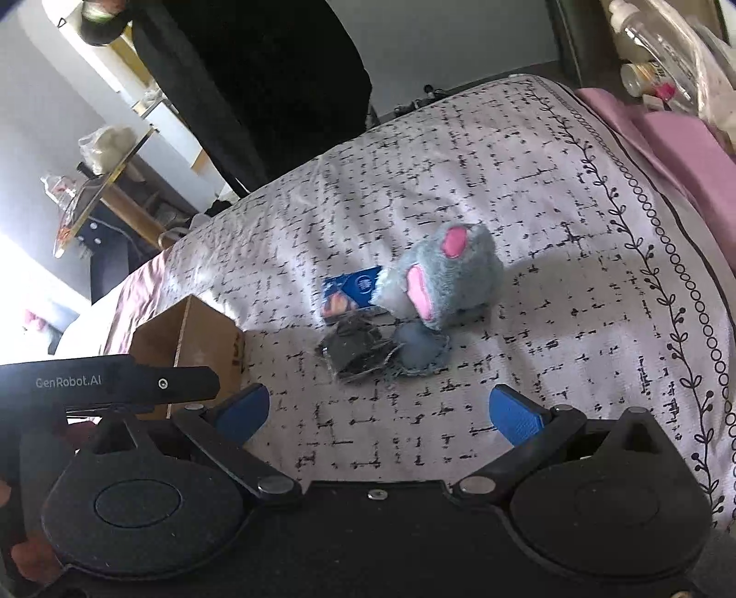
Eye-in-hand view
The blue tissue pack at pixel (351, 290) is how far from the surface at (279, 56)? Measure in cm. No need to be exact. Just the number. 67
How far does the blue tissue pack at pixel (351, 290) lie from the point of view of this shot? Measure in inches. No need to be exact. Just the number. 14
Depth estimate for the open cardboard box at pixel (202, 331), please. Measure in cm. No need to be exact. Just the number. 35
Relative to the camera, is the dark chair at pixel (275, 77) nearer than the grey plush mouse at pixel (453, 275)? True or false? false
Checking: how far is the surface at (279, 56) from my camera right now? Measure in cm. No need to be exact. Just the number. 64
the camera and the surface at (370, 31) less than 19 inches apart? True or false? false
